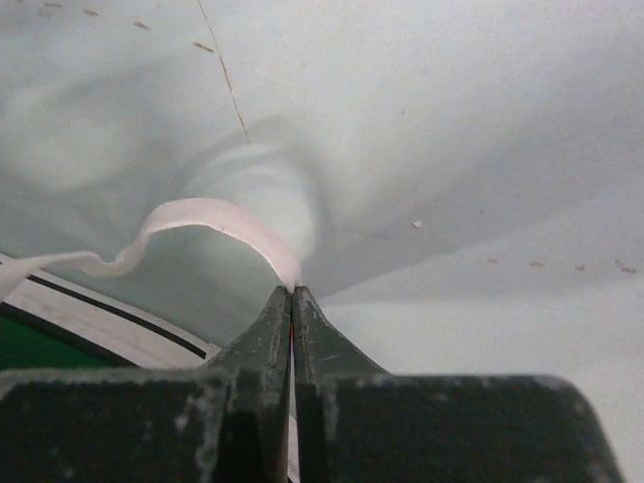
Prompt: Is the point at (317, 355) further away from the camera than the point at (429, 61)? Answer yes or no.
Response: No

Prompt: i need the depth for the point at (151, 272)
Measure in centimetres. No need to be exact. Just the number.
Response: 15

